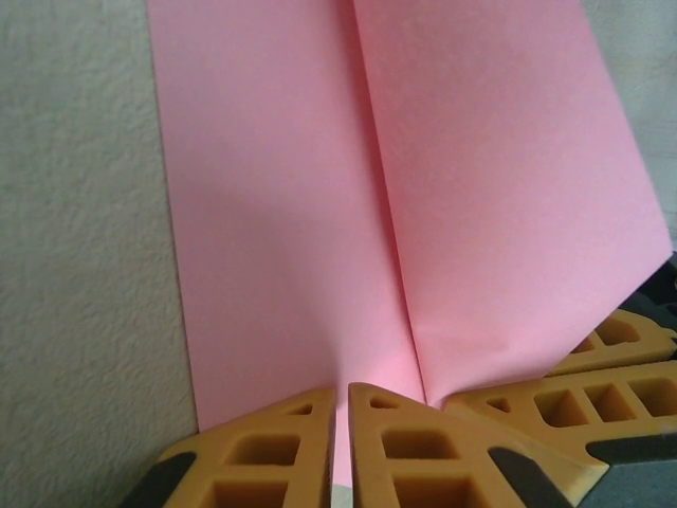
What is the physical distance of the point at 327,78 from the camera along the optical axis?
0.07 meters

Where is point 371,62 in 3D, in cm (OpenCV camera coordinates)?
(0.7, -3.5, 7.5)

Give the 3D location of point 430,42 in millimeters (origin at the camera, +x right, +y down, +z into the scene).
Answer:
(18, -39, 76)

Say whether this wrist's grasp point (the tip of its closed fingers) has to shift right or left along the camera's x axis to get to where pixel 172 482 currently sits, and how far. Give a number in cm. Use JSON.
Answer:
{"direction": "left", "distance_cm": 2.3}

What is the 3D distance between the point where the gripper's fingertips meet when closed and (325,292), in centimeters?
2.9

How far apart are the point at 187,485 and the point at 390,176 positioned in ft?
0.21

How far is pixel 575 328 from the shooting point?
4.16 inches

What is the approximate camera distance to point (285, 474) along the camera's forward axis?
5.8 centimetres

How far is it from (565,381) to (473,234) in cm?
5.3

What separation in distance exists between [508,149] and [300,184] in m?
0.05

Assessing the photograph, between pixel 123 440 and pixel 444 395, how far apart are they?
0.09 metres

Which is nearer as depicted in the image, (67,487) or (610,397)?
(67,487)

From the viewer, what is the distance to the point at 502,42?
0.250 ft

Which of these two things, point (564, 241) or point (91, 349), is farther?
point (564, 241)

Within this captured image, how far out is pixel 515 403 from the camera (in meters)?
0.11

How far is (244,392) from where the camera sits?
74 millimetres

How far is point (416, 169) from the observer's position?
0.09 m

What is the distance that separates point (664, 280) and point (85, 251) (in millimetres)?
169

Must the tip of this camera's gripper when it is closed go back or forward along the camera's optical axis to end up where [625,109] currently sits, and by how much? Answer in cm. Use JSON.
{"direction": "forward", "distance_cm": 8.8}

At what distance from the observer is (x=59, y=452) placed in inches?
2.19

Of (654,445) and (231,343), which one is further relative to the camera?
(654,445)

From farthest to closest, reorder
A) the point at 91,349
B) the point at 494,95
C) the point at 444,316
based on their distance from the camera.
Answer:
the point at 444,316
the point at 494,95
the point at 91,349

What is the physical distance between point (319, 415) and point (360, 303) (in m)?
0.03

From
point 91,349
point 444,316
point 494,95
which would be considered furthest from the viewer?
point 444,316

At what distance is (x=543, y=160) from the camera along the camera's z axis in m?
0.09

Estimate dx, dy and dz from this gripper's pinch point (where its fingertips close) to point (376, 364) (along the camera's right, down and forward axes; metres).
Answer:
(0.009, -0.006, 0.008)

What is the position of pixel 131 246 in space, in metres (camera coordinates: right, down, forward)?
(-0.027, -0.001, 0.054)
